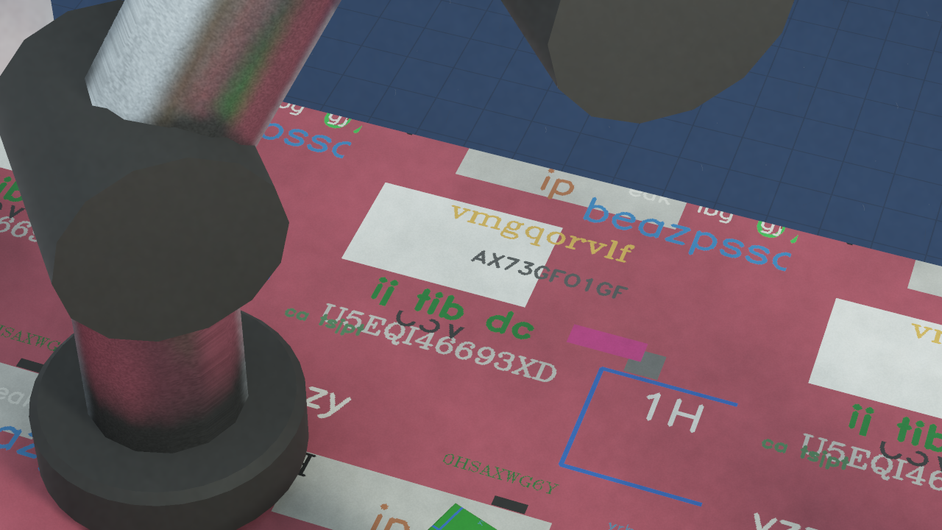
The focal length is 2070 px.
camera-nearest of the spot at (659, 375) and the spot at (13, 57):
spot at (13, 57)
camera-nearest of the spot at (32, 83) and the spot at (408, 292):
spot at (32, 83)
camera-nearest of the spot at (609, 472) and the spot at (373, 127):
spot at (609, 472)
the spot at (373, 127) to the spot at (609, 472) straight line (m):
0.255
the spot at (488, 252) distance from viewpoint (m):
1.012
